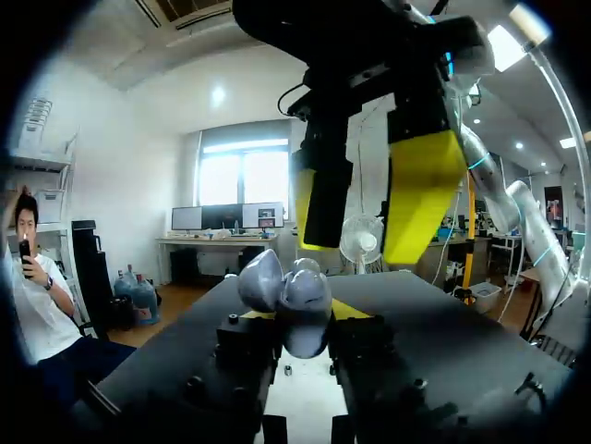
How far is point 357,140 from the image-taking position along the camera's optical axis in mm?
2760

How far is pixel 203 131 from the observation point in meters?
2.857

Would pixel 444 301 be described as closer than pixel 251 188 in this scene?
Yes

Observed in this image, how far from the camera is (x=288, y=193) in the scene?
2903 mm

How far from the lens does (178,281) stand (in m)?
2.470

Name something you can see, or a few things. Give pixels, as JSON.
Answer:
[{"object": "case", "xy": [294, 294]}]

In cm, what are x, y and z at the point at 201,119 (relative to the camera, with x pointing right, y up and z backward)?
(-160.4, 166.6, -240.8)

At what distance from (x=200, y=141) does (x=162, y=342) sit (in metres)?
3.515

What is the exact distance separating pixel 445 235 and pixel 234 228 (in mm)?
2529

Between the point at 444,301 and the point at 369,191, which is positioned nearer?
the point at 444,301

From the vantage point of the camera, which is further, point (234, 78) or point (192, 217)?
point (192, 217)

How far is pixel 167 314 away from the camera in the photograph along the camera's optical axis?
4.814ft

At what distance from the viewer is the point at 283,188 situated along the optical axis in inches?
114.47

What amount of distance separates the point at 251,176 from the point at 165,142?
5.194 ft

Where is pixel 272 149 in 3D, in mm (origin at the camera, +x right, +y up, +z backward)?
(-498, 1221, -2902)

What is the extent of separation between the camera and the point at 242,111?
7.898 feet

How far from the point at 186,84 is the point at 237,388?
2.665m

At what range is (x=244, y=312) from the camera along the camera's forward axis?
398 mm
